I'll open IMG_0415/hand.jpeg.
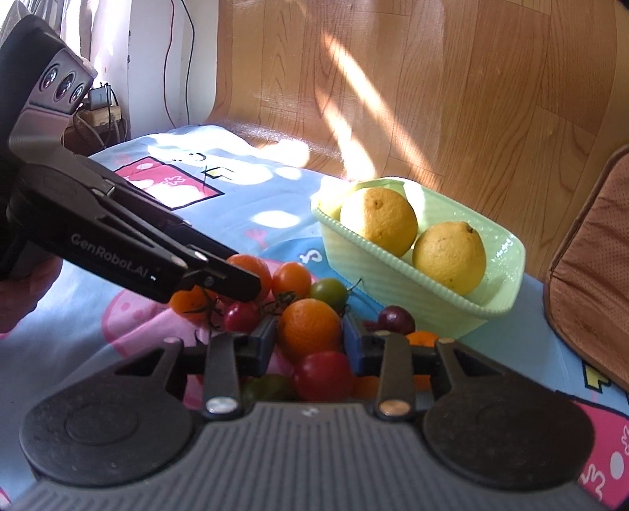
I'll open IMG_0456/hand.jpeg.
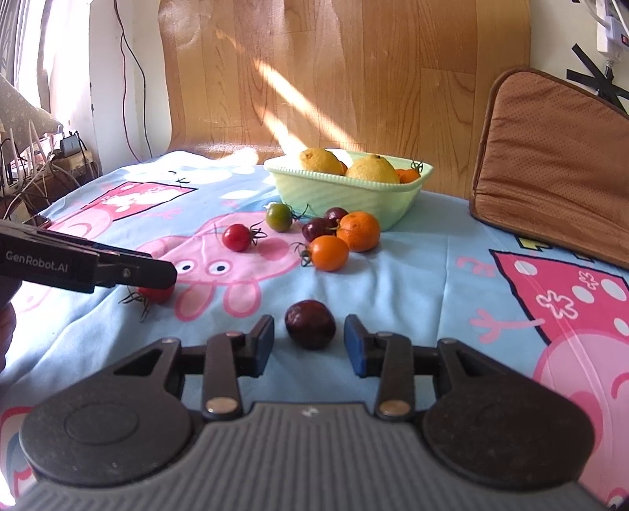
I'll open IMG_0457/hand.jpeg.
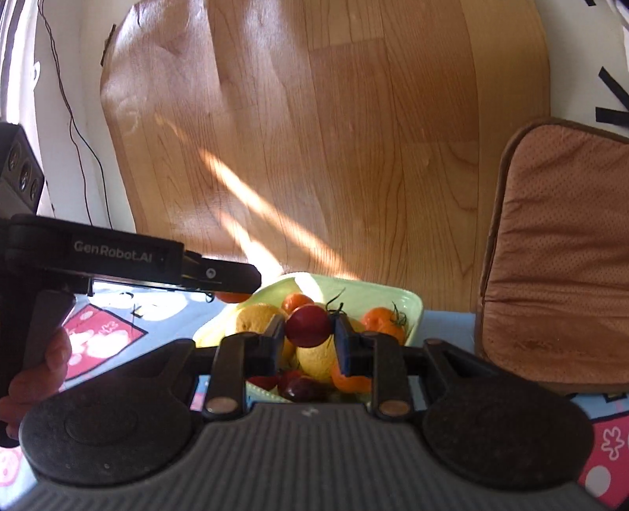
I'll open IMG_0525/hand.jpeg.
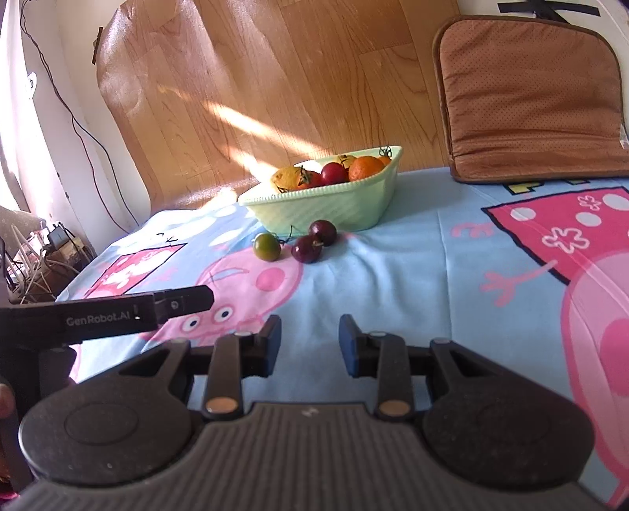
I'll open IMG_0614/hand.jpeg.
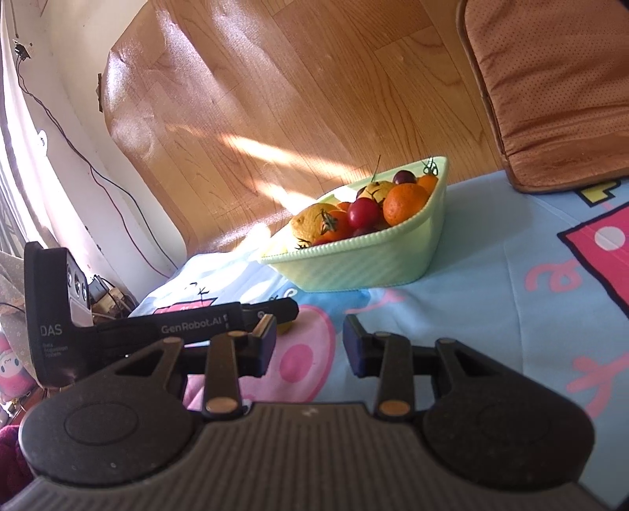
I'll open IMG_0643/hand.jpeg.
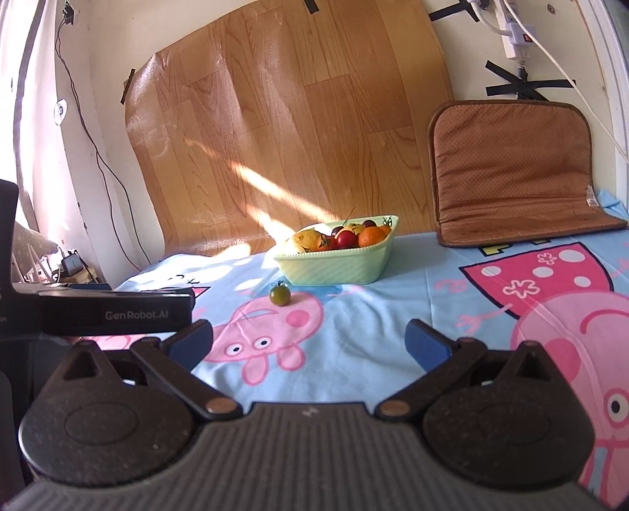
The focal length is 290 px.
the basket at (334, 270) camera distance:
0.375 m
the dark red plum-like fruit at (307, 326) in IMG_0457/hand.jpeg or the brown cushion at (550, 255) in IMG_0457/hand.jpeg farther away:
The brown cushion
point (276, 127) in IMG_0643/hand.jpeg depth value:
0.552 m
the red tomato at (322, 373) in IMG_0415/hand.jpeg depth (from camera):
0.120 m
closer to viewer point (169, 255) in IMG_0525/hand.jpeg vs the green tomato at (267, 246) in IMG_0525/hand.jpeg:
The green tomato at (267, 246) in IMG_0525/hand.jpeg
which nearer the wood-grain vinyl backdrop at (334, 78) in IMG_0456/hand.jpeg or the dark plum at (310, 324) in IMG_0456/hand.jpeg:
The dark plum
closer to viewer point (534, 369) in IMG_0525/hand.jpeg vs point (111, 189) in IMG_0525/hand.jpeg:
Point (534, 369) in IMG_0525/hand.jpeg
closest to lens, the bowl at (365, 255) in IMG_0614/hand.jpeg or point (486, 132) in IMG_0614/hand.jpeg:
The bowl at (365, 255) in IMG_0614/hand.jpeg
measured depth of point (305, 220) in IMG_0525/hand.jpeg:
0.302 m
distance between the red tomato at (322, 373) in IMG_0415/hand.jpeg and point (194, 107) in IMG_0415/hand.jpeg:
0.694 m
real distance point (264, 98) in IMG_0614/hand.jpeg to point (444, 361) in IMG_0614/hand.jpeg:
0.438 m
